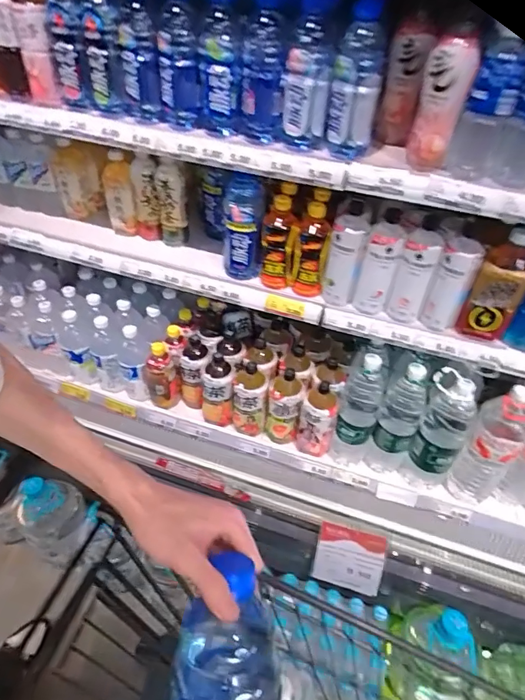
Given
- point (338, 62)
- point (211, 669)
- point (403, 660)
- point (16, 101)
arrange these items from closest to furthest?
point (211, 669), point (338, 62), point (16, 101), point (403, 660)

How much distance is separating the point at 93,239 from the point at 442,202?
0.817 meters

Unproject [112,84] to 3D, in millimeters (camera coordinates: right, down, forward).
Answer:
(-257, -455, 763)

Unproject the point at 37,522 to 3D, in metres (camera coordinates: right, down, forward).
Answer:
(-0.560, 0.428, 1.109)

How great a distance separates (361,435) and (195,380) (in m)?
0.417

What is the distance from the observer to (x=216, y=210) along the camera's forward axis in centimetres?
101.4

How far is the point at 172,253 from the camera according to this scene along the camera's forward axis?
106.4 centimetres

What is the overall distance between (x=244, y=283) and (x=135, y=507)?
2.233 ft

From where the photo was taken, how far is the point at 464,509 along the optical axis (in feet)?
3.347

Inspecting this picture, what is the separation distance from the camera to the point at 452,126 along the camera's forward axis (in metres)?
0.696

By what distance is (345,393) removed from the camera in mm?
1057

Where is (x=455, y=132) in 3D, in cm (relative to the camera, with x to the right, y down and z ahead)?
(30.3, -34.1, 69.9)

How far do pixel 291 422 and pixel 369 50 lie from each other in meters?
0.762

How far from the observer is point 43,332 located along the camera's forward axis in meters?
1.132

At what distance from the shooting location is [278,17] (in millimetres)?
615

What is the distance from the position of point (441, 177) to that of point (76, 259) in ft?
2.630

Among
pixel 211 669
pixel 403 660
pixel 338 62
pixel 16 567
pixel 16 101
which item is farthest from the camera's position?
pixel 16 567

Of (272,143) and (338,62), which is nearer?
(338,62)

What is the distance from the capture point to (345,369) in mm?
1111

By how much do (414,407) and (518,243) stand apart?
0.394m

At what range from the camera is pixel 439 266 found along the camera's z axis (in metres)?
0.810

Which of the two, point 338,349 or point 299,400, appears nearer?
point 299,400

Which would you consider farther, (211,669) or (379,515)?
(379,515)
